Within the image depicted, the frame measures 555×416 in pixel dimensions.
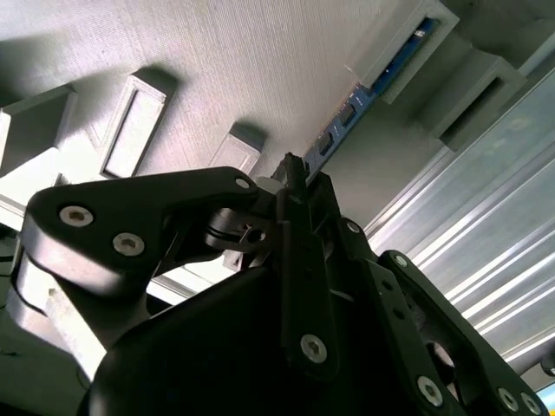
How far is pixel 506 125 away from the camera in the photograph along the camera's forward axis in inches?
6.44

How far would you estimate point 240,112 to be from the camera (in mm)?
159

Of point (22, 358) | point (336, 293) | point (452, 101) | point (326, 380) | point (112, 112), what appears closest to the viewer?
point (326, 380)

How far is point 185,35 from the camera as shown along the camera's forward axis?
0.468 ft

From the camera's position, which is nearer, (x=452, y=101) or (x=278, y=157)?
(x=452, y=101)

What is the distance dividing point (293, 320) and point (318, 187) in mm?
82

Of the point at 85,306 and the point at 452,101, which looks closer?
the point at 85,306

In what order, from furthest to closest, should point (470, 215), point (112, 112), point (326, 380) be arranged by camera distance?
1. point (470, 215)
2. point (112, 112)
3. point (326, 380)

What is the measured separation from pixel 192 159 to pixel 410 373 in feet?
0.45

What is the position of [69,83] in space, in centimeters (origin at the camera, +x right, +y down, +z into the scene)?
(-9.4, -5.6, 15.5)

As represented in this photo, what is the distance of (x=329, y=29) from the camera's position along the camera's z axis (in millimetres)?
140

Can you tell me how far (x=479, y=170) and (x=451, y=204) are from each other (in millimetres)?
23

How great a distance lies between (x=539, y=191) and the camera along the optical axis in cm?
18.1

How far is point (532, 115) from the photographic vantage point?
0.528 feet

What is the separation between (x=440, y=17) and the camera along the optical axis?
0.379ft

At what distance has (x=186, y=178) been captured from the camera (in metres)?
0.10

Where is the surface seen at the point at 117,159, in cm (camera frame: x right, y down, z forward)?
(-7.7, -2.2, 16.5)

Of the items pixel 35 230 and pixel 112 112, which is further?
pixel 112 112

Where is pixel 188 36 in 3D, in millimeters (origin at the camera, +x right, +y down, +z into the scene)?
(-37, -71, 143)

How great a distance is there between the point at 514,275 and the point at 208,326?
0.22 meters

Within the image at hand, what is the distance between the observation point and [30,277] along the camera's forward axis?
75 millimetres

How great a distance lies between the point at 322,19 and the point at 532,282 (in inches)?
8.10

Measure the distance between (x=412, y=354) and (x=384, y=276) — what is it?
2.7cm
